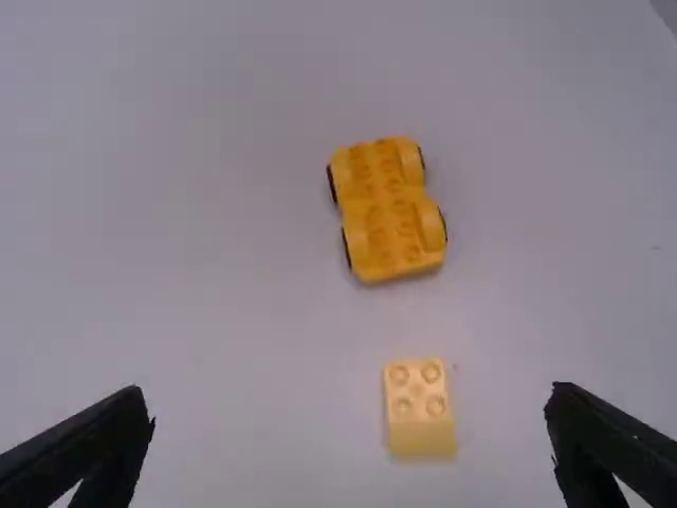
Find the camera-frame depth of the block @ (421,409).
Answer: 20.8 cm.
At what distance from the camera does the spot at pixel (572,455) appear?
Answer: 8.5 cm.
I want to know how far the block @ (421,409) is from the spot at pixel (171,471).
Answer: 13.8 cm.
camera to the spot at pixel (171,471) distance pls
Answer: 22.1 cm.
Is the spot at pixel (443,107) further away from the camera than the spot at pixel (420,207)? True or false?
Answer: True.
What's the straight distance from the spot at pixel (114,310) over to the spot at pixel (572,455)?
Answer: 26.8 cm.
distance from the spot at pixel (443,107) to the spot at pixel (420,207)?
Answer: 10.9 cm.
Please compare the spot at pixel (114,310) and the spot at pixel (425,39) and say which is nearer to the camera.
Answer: The spot at pixel (114,310).
